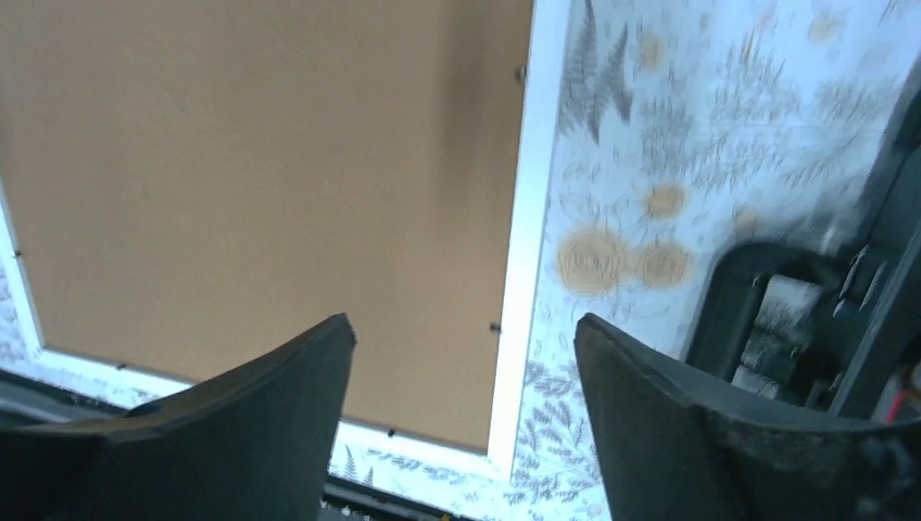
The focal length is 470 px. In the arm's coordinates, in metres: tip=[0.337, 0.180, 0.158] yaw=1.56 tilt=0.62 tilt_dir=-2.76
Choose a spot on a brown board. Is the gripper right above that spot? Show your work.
Brown board: at (260, 145)
Going straight down, the gripper lands at: (527, 225)
Gap right in the image ≈ -0.177 m
Gap up in the image ≈ 0.044 m
Image right, in the arm's axes = (cos(yaw), sin(yaw)) = (cos(1.56), sin(1.56)) = (0.011, 1.000)
Image up, in the arm's axes = (-sin(yaw), cos(yaw)) = (-1.000, 0.011)
Move = gap right * image right + gap up * image up = -0.177 * (0.011, 1.000) + 0.044 * (-1.000, 0.011) = (-0.046, -0.177) m
New position = tip + move = (0.337, 0.180) + (-0.046, -0.177) = (0.291, 0.003) m
Length of the move = sqrt((-0.046)^2 + (-0.177)^2) = 0.183 m
Lined up (within 0.02 m)? 0.183 >= 0.02, so no
